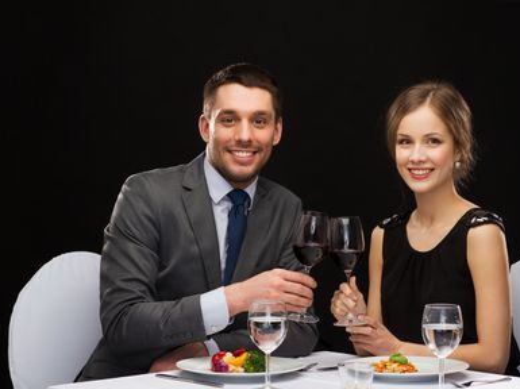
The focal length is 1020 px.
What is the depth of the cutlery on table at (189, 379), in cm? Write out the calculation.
Edges: (156, 373), (223, 385)
Real size ≈ 14.9 cm
Size in the image = √((223 - 156)² + (385 - 373)²) = 68 px
Distance from the camera = focal length · real size / size in the image = 1020 · 14.9 / 68 = 223.5 cm
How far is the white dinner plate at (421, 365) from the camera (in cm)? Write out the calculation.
Edges: (357, 359), (468, 366)
Real size ≈ 24.7 cm
Size in the image = √((468 - 357)² + (366 - 359)²) = 111 px
Distance from the camera = focal length · real size / size in the image = 1020 · 24.7 / 111 = 227.0 cm
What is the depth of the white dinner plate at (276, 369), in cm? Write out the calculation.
Edges: (175, 364), (310, 364)
Real size ≈ 30.8 cm
Size in the image = 310 - 175 = 135 px
Distance from the camera = focal length · real size / size in the image = 1020 · 30.8 / 135 = 232.7 cm
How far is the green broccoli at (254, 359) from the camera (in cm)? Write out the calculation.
Edges: (254, 349), (254, 372)
Real size ≈ 5.1 cm
Size in the image = 372 - 349 = 23 px
Distance from the camera = focal length · real size / size in the image = 1020 · 5.1 / 23 = 226.2 cm
